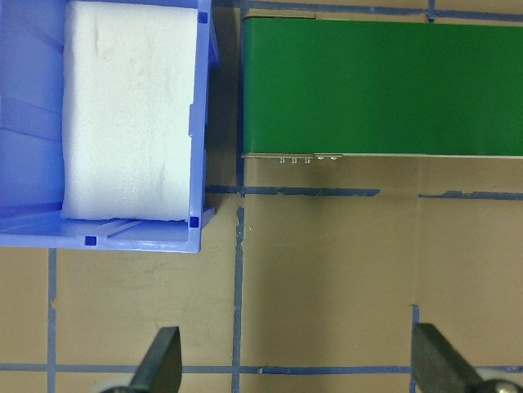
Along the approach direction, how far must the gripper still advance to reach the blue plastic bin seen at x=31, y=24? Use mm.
251 mm more.

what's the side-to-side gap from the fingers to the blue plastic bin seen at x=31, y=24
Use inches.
Roughly 10.0 in to the left.

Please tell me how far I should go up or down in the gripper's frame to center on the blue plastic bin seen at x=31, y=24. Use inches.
Move the gripper 8.2 in up.

